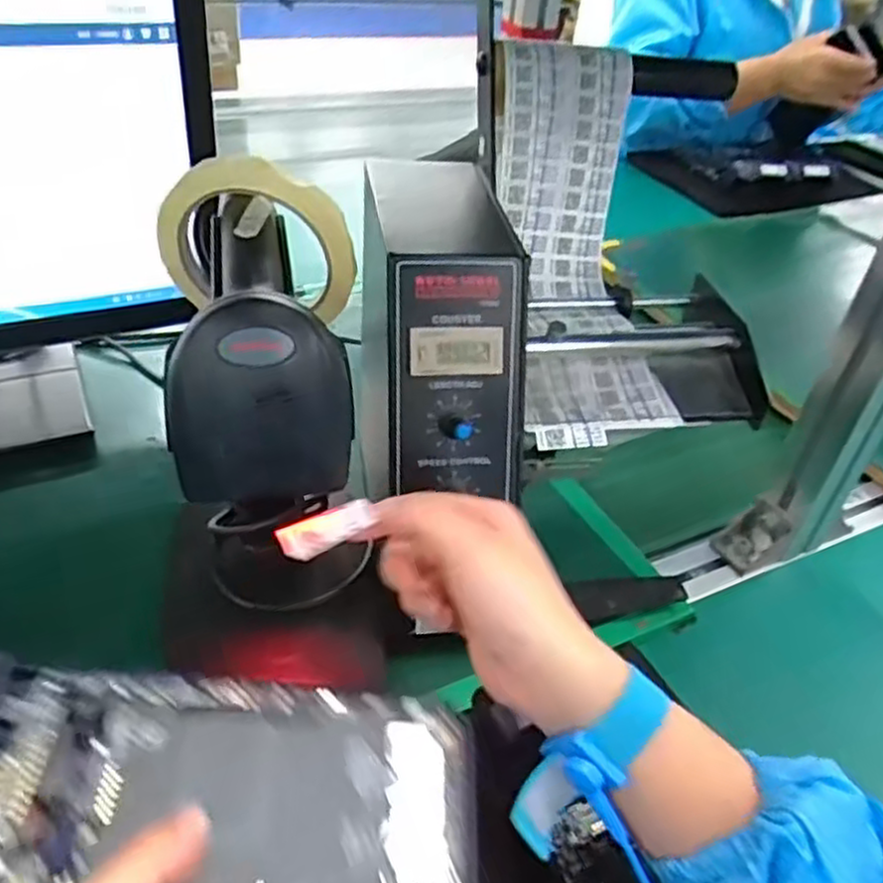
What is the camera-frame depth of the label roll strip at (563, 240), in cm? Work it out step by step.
Edge pixels: (557, 42), (605, 446)
Real span across the view ≈ 25.0 cm
Span in the image = √((605 − 557)² + (446 − 42)²) = 407 px
Focal length ≈ 760 px
Depth = focal length × real span / span in the image = 760 × 25.0 / 407 = 46.7 cm
